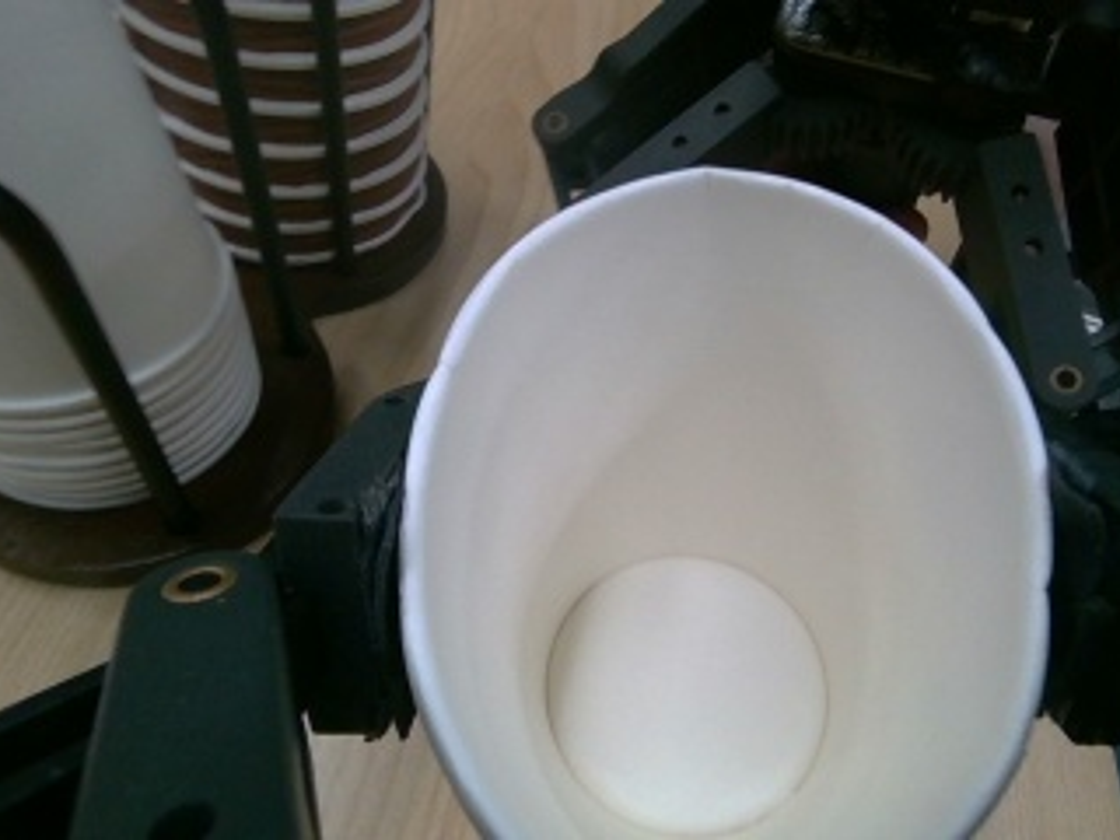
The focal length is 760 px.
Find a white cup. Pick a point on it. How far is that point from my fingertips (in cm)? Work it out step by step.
Where the fingertips would meet: at (688, 463), depth ≈ 11.2 cm
White cup: at (726, 523), depth ≈ 12.4 cm
Ahead = object depth - fingertip depth = 12.4 - 11.2 = 1.2 cm
Right of the fingertips ≈ 0.7 cm
Down from the fingertips ≈ 1.1 cm
Straight-line distance = sqrt(ahead^2 + right^2 + down^2) = sqrt(1.2^2 + 0.7^2 + 1.1^2) = 1.8 cm
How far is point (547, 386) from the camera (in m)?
0.090
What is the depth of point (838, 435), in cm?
9.7
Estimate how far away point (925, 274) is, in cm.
7.9
